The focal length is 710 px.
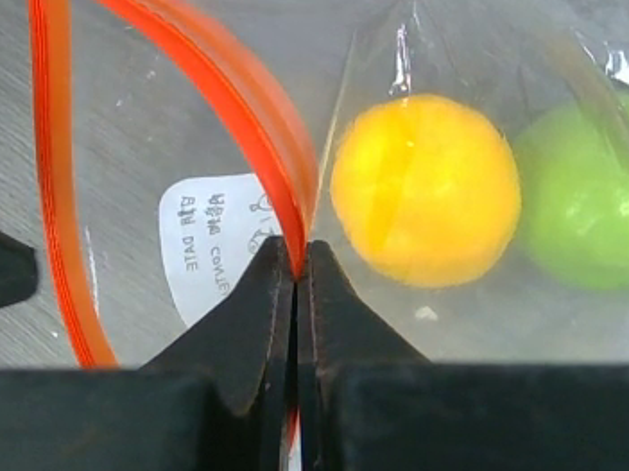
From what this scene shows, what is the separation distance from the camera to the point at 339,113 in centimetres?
33.9

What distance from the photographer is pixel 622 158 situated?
11.17 inches

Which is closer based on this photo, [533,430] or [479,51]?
[533,430]

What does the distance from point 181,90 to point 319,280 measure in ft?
0.876

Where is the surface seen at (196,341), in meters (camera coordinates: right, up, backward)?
(-0.015, -0.013, -0.092)

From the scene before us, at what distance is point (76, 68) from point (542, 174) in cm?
24.6

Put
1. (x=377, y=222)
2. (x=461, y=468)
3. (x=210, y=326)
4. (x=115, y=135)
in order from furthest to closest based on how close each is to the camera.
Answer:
(x=115, y=135), (x=377, y=222), (x=210, y=326), (x=461, y=468)

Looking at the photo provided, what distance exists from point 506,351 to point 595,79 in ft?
0.423

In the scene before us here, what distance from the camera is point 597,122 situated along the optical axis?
297 mm

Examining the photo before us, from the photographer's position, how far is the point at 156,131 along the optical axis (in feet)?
1.199

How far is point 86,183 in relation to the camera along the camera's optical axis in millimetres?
375

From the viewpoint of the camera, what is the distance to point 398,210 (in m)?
0.251

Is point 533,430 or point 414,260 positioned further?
point 414,260

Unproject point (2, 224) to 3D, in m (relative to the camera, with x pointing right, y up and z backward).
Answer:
(-0.171, 0.006, -0.385)

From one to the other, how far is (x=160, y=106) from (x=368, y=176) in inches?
6.16

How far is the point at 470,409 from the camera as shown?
0.113 feet

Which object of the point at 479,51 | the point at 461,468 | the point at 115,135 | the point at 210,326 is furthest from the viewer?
the point at 115,135

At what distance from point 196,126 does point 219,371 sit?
0.293 meters

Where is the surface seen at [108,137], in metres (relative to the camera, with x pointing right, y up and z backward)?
(-0.110, 0.053, -0.371)

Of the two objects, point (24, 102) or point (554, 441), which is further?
point (24, 102)

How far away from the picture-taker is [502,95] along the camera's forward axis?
0.321m

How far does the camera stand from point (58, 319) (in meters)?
0.381

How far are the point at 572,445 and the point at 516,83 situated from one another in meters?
0.308
